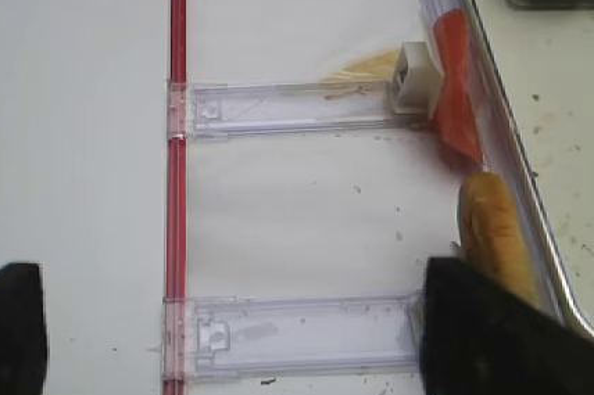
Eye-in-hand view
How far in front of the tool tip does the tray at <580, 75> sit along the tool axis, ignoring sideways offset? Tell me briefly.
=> About 29.5 cm, forward only.
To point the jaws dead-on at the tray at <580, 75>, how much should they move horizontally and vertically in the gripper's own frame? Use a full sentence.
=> Move the gripper 21.3 cm to the right and 3.8 cm down.
